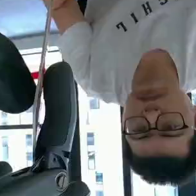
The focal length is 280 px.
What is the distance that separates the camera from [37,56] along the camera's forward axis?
10.958ft

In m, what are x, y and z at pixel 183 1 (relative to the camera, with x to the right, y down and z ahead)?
(0.218, -0.253, 0.809)

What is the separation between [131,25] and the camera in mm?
807

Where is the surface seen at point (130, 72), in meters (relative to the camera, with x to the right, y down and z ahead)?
(0.083, -0.068, 0.791)

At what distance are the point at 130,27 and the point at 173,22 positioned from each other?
0.353ft

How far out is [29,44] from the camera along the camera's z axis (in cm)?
333.5

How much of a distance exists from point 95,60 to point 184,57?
0.226 meters

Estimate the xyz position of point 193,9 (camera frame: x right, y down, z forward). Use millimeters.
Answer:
(239, -227, 801)

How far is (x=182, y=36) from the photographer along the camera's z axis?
79.3cm

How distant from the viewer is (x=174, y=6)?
31.75 inches

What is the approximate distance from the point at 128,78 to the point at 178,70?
129mm

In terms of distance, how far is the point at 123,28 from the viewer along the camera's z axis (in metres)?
0.808

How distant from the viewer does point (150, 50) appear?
2.602 ft

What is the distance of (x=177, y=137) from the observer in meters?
0.611

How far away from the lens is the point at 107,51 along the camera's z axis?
0.802 m
